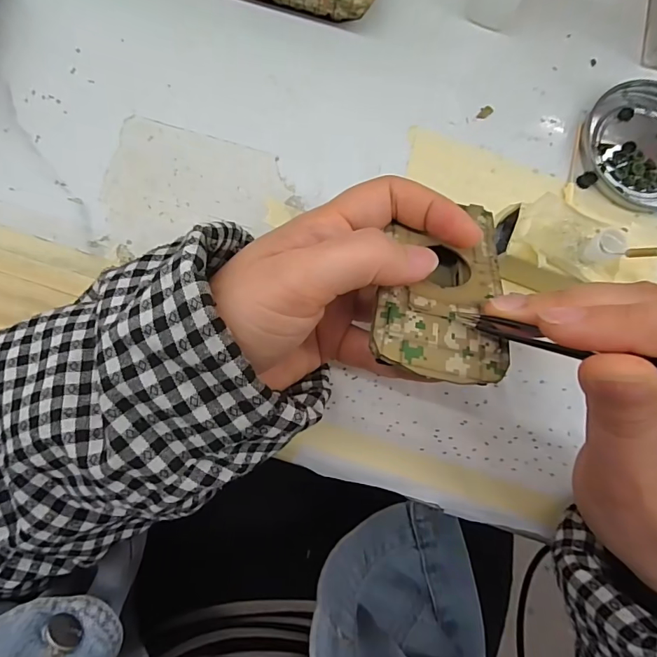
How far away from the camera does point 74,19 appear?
24.7 cm

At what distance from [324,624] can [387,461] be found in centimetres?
10.6

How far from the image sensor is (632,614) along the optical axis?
18.5 cm

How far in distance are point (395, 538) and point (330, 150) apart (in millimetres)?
324

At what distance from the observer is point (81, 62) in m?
0.245

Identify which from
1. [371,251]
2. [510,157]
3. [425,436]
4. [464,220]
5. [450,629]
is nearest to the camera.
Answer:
[371,251]

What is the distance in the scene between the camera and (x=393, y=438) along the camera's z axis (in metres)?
0.238

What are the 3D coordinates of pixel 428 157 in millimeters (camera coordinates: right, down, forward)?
(58, -100, 261)

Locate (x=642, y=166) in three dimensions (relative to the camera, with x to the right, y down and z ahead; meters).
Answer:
(0.186, -0.096, 0.272)

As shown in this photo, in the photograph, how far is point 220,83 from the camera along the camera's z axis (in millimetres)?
253

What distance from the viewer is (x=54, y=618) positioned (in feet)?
0.616

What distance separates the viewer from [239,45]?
0.840 feet

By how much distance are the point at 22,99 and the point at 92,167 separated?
0.188 feet

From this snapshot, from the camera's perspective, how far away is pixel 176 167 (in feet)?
0.799

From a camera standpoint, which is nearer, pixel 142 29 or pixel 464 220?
pixel 464 220

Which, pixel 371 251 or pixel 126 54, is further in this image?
pixel 126 54

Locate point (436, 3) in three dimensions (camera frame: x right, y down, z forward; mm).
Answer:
(66, -203, 276)

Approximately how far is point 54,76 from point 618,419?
31.4cm

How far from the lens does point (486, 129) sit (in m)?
0.268

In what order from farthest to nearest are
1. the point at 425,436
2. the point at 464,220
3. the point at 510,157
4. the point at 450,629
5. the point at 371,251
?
the point at 450,629 → the point at 510,157 → the point at 425,436 → the point at 464,220 → the point at 371,251

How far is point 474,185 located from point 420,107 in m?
0.057

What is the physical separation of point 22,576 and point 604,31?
17.59 inches
